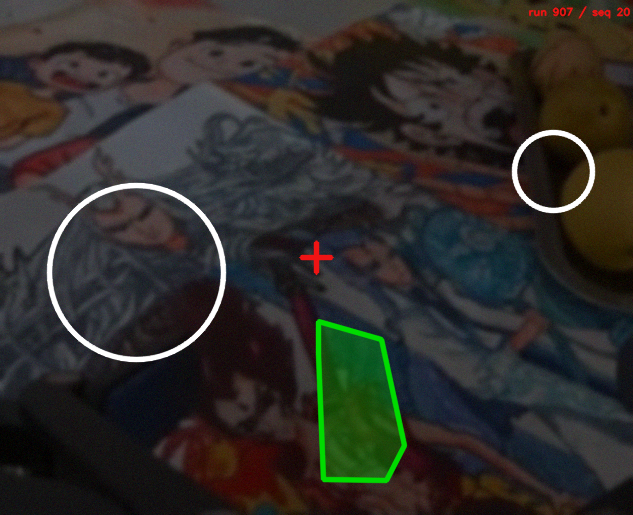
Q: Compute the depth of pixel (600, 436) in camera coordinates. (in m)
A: 0.210 m
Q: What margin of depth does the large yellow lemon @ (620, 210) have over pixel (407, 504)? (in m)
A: 0.072 m
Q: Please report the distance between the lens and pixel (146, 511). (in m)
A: 0.067 m
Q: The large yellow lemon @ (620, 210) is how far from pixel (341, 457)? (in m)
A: 0.160 m
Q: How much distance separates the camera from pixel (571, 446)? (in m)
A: 0.208 m
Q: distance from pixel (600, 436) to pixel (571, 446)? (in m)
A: 0.013 m
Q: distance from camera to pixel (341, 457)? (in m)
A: 0.194 m
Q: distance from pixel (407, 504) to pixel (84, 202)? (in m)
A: 0.187 m
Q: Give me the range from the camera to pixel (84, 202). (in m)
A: 0.279 m
